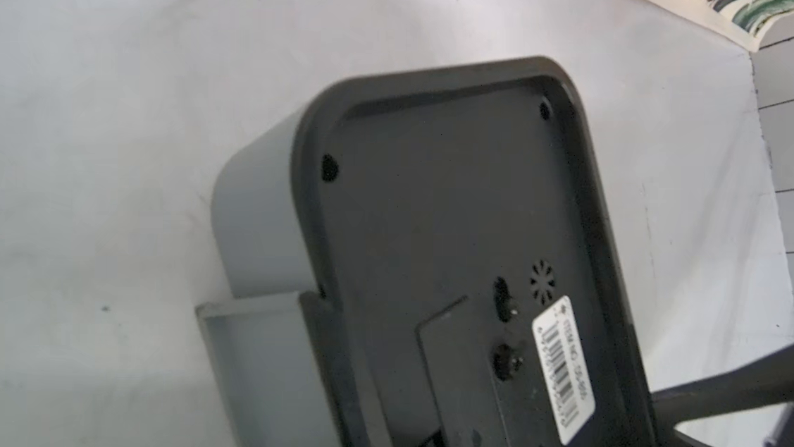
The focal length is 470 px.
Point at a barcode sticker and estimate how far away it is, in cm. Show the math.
Location: (556, 326)
Opposite edges: (549, 307), (579, 429)
Apparent size = sqrt((579 - 549)**2 + (429 - 307)**2) = 126 px
True size ~ 3.2 cm
Depth = focal length * true size / apparent size = 470 * 3.2 / 126 = 11.9 cm
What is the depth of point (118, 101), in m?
0.093
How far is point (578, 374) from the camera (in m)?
0.129
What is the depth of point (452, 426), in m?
0.097
